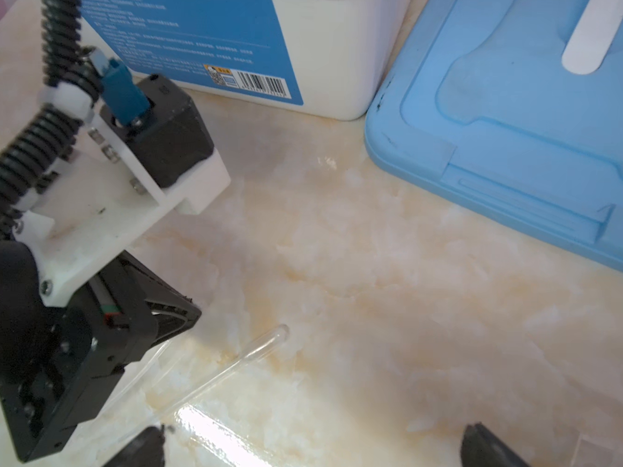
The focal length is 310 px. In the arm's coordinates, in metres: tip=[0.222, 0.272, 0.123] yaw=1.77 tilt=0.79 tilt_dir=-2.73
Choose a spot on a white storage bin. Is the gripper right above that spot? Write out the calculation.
White storage bin: at (294, 43)
Going straight down, the gripper lands at: (345, 402)
Offset right in the picture ≈ -0.017 m
Offset up in the picture ≈ 0.201 m
Picture right, in the arm's axes = (cos(yaw), sin(yaw)) = (cos(1.77), sin(1.77)) = (-0.198, 0.980)
Picture up, in the arm's axes = (-sin(yaw), cos(yaw)) = (-0.980, -0.198)
Move = offset right × picture right + offset up × picture up = -0.017 × (-0.198, 0.980) + 0.201 × (-0.980, -0.198) = (-0.194, -0.056) m
Goal = tip + move = (0.222, 0.272) + (-0.194, -0.056) = (0.028, 0.216) m
Length of the move = √((-0.194)² + (-0.056)²) = 0.202 m
Lined up (within 0.02 m)? 0.202 ≥ 0.02, so no
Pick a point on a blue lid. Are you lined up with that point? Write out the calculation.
Blue lid: at (612, 161)
Going straight down, the gripper lands at: (345, 402)
Offset right in the picture ≈ 0.174 m
Offset up in the picture ≈ 0.136 m
Picture right, in the arm's axes = (cos(yaw), sin(yaw)) = (cos(1.77), sin(1.77)) = (-0.198, 0.980)
Picture up, in the arm's axes = (-sin(yaw), cos(yaw)) = (-0.980, -0.198)
Move = offset right × picture right + offset up × picture up = 0.174 × (-0.198, 0.980) + 0.136 × (-0.980, -0.198) = (-0.168, 0.144) m
Goal = tip + move = (0.222, 0.272) + (-0.168, 0.144) = (0.054, 0.416) m
Length of the move = √((-0.168)² + 0.144²) = 0.221 m
Lined up (within 0.02 m)? 0.221 ≥ 0.02, so no
